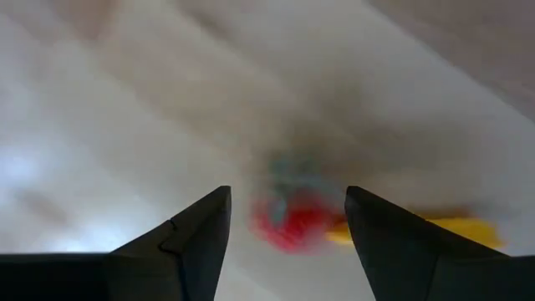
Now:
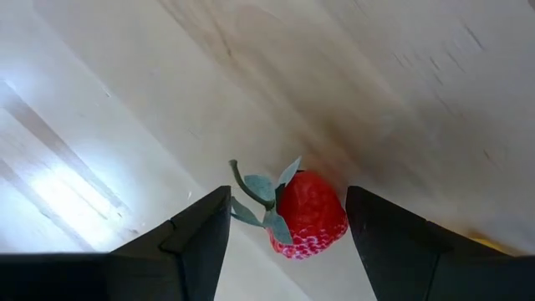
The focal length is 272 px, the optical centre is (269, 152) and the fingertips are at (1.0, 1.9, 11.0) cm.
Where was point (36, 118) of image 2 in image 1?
[43, 199]
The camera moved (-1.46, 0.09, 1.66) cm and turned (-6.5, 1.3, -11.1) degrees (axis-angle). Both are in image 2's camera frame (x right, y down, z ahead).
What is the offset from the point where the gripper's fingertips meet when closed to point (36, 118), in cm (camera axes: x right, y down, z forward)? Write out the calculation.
Same point in image 1: (43, 199)
Lens distortion: small
With the camera's turn undone = (43, 199) rotated by (6.5, -1.3, 11.1) degrees = (31, 123)
Disparity in x = 31 − 36 = -5 px, too small to triangulate
Estimated depth ≈ 14.8 cm
Right of the camera ≈ -12.9 cm
Down from the camera ≈ -1.9 cm
Offset = (right, down, depth) − fingertips = (-12.9, -1.9, 14.8) − (1.0, 1.9, 11.0) = (-13.9, -3.8, 3.8) cm
Between the fingers? no
